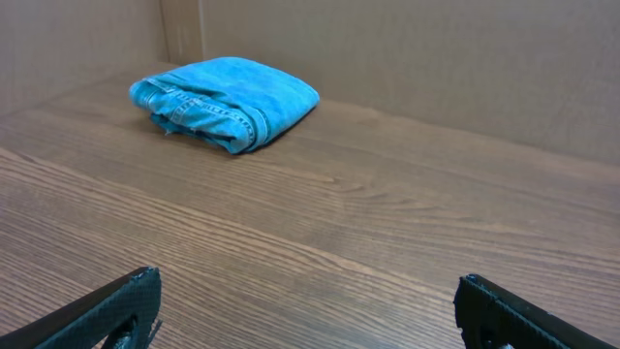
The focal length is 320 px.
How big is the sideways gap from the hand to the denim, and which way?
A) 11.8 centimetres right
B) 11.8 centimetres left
B
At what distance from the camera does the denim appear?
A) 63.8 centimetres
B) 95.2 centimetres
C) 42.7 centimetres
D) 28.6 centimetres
C
